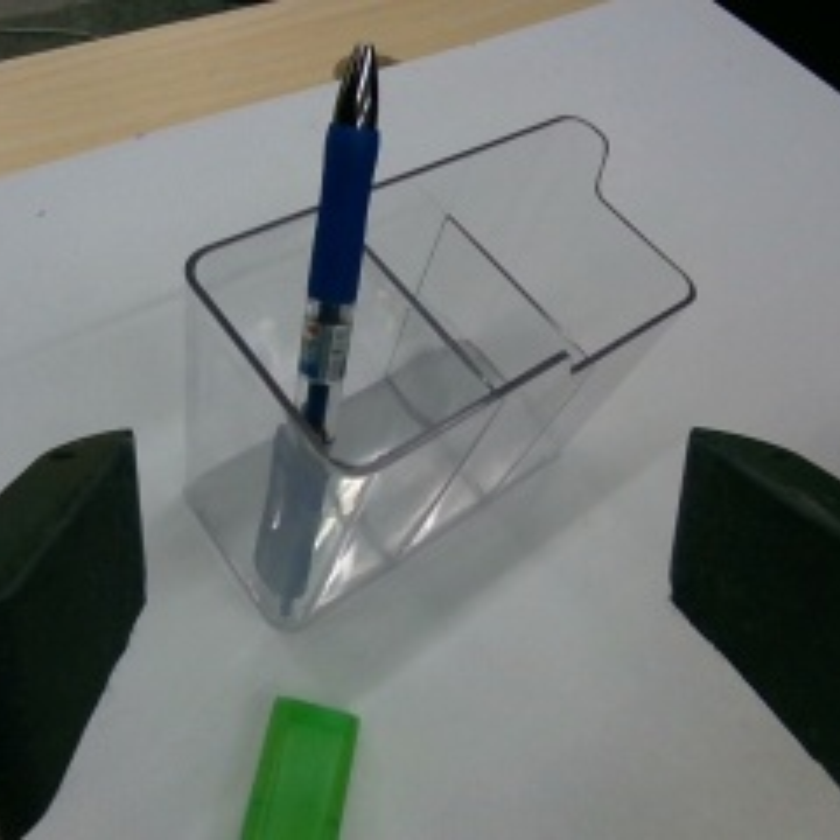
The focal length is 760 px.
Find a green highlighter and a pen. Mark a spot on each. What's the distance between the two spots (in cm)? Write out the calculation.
Green highlighter: pixel (320, 761), depth ≈ 19.3 cm
Pen: pixel (351, 141), depth ≈ 15.9 cm
Offset in the image plane ≈ 14.5 cm
Depth offset = 19.3 - 15.9 = 3.4 cm
Total distance = √(offset in the image plane² + depth offset²) = √(14.5² + 3.4²) = 14.9 cm
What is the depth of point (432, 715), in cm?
21.8
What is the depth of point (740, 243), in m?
0.363
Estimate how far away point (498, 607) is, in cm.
24.0
